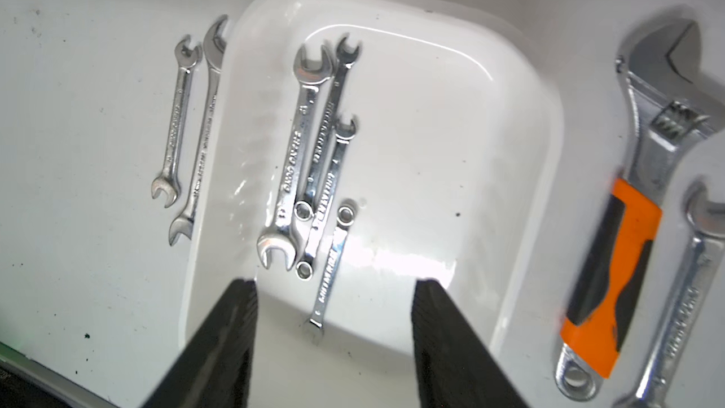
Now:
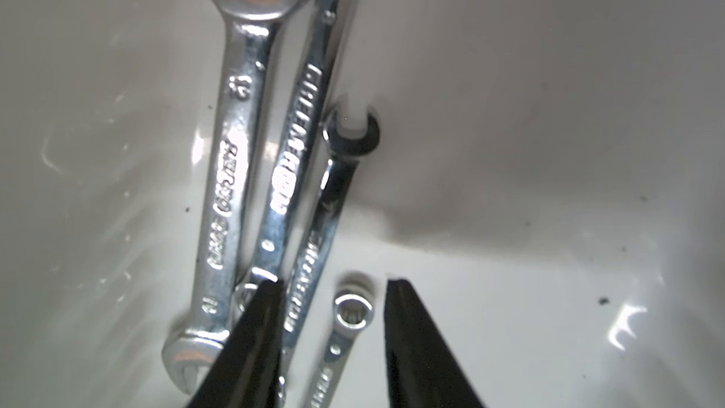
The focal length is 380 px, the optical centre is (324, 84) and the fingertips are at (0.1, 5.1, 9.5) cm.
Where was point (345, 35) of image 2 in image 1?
[342, 91]
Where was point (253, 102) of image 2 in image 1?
[307, 117]
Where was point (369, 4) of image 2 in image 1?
[351, 80]
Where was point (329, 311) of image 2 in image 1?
[336, 217]
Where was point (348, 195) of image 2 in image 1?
[344, 160]
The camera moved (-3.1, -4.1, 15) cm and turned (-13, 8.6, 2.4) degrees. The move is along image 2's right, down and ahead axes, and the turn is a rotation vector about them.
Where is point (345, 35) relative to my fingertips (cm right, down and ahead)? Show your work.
In image 1: (342, 91)
Lens distortion: small
Without the rotation = (342, 91) rotated by (13, -8.6, -2.4) degrees = (283, 4)
Shift in x = 283 - 345 = -62 px
Pixels from centre = 283 - 324 = -41 px
Depth = (focal length * move right - pixels from centre * move ahead) / shift = (380 * (-3.1) - (-41) * 15) / (-62) = (-1178 - (-615)) / (-62) = -563 / (-62) = 9.1 cm
Right of the camera = (x - centre x) * depth / focal length = (345 - 324) * 9.1 / 380 = 0.5 cm
Down from the camera = (y - centre y) * depth / focal length = (35 - 84) * 9.1 / 380 = -1.2 cm
From the fingertips = (right, down, depth) - fingertips = (0.5, -1.2, 9.1) - (0.1, 5.1, 9.5) = (0.4, -6.3, -0.4) cm
If I closed now, would that point be between the fingertips? no
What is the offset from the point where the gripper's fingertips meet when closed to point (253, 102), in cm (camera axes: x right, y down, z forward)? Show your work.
In image 1: (307, 117)
Lens distortion: small, but non-square pixels can throw off triangulation
Depth ~ 10.0 cm
Right of the camera = (x - centre x) * depth / focal length = (253 - 324) * 10.0 / 380 = -1.9 cm
Down from the camera = (y - centre y) * depth / focal length = (102 - 84) * 10.0 / 380 = 0.5 cm
From the fingertips = (right, down, depth) - fingertips = (-1.9, 0.5, 10.0) - (0.1, 5.1, 9.5) = (-2.0, -4.6, 0.5) cm
If I closed now, would that point be between the fingertips? no
